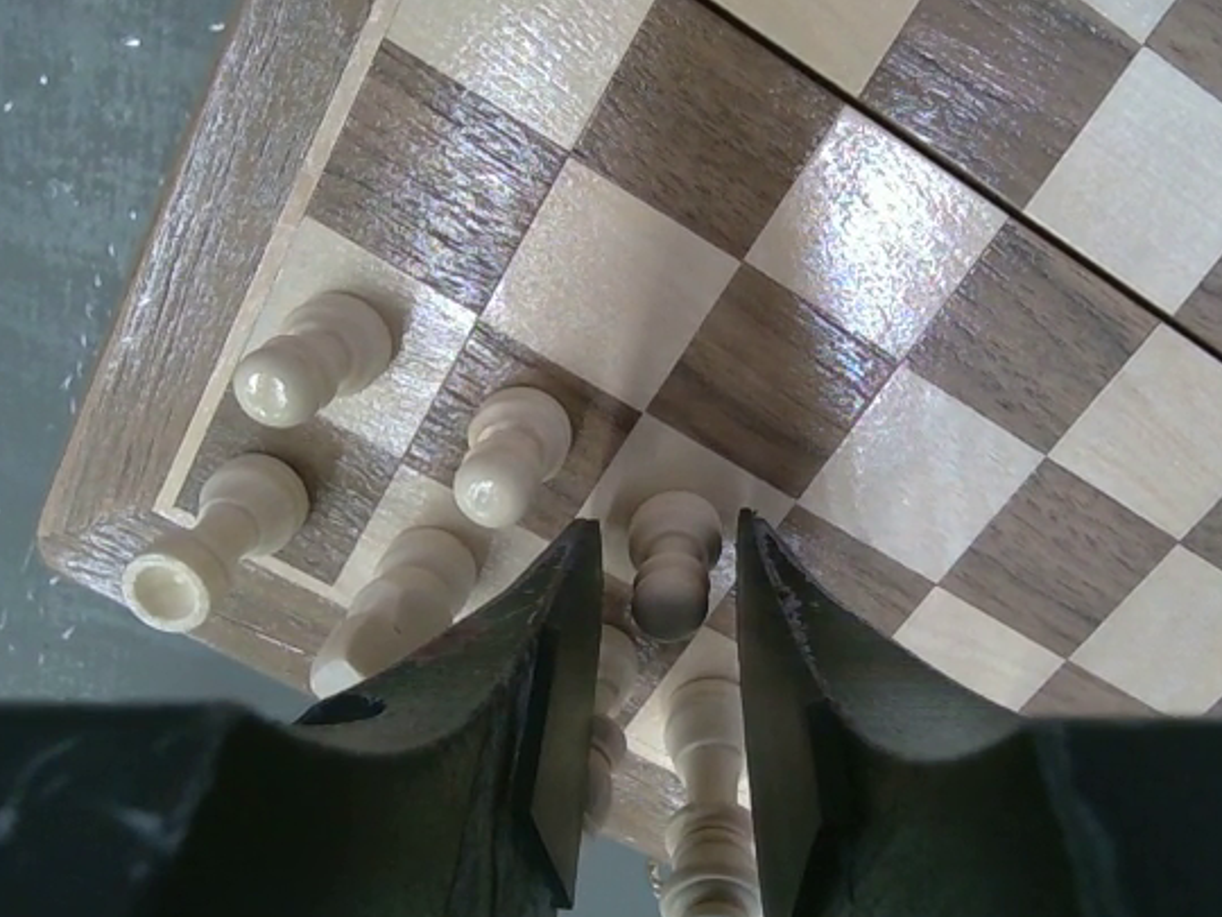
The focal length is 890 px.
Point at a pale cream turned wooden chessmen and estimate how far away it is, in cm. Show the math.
Position in the image: (252, 499)
Edges: (141, 618), (290, 469)
Size in pixels = √((290 - 141)² + (618 - 469)²) = 211 px
Physical size ≈ 3.3 cm
Distance = focal length × physical size / size in pixels = 890 × 3.3 / 211 = 13.9 cm
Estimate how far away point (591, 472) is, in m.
0.15
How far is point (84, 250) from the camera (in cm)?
16.5
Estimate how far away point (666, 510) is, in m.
0.15
